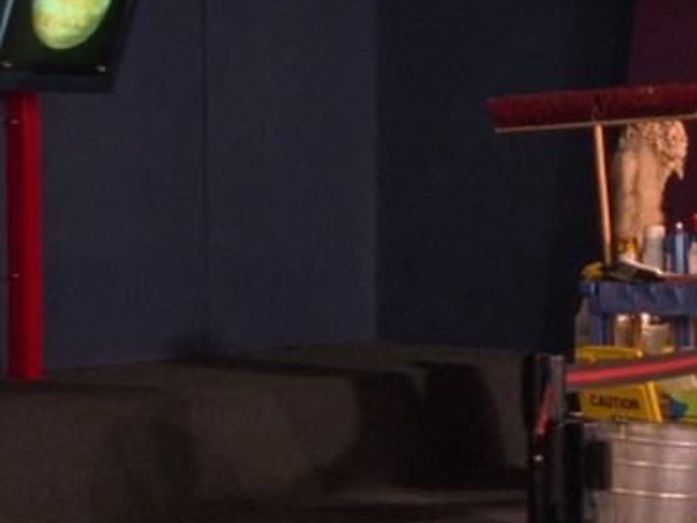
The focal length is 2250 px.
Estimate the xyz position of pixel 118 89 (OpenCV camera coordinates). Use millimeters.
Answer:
(-840, -631, 8313)

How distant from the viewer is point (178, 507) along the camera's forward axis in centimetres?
730

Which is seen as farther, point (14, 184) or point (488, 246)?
point (488, 246)

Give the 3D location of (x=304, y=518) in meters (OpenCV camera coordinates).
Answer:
(-0.15, 0.85, 7.48)

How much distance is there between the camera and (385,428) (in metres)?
8.12

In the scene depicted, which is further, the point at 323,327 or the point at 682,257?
the point at 323,327

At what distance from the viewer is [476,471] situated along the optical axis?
331 inches

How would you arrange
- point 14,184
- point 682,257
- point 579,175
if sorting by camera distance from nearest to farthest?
point 682,257, point 14,184, point 579,175

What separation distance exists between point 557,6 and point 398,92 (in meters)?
0.80

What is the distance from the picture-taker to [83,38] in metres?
7.49

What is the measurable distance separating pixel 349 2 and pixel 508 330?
4.92 ft

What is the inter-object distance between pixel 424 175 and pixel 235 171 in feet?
3.09

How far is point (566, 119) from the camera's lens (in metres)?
6.37

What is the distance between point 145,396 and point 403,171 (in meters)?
2.41

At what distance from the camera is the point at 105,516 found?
277 inches

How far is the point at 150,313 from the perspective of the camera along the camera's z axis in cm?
857

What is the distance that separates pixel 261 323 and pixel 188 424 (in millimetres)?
1655

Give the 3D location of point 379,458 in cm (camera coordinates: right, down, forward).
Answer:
(11, 71, 811)

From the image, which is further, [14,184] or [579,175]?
[579,175]

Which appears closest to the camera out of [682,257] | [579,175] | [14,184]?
[682,257]

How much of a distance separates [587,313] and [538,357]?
2.84 meters

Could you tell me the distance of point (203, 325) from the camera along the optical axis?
8781 mm

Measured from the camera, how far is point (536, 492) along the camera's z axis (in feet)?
11.3
